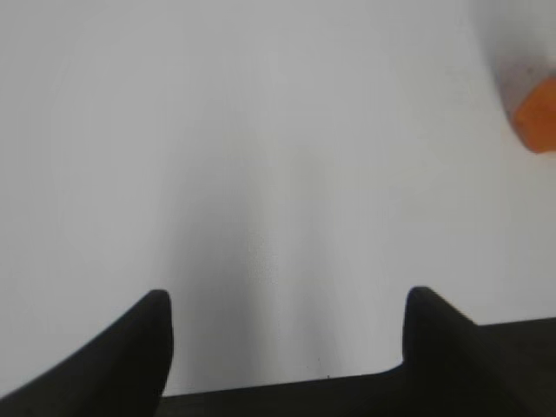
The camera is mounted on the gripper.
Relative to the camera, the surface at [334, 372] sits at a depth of 0.29 meters.
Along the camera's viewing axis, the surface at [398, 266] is 0.32 meters out.
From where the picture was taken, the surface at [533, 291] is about 0.31 meters away.
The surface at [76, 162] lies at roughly 0.38 meters from the camera.
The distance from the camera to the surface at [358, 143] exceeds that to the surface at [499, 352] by 0.28 meters.
